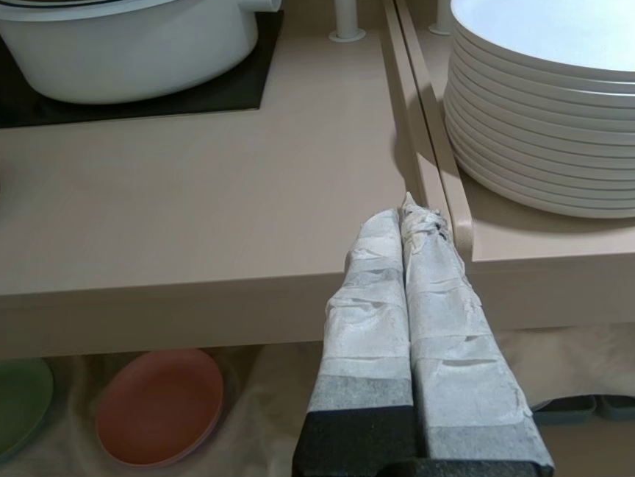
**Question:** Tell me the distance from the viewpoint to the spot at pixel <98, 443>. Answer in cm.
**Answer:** 70.9 centimeters

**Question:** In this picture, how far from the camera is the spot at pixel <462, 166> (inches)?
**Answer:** 15.6 inches

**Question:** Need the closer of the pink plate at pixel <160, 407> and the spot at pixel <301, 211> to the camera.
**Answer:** The spot at pixel <301, 211>

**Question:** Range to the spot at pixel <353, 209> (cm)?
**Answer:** 39.4 centimeters

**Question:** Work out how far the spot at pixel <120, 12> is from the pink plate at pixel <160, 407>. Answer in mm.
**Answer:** 541 millimeters

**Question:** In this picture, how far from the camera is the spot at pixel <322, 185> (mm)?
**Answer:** 424 millimeters

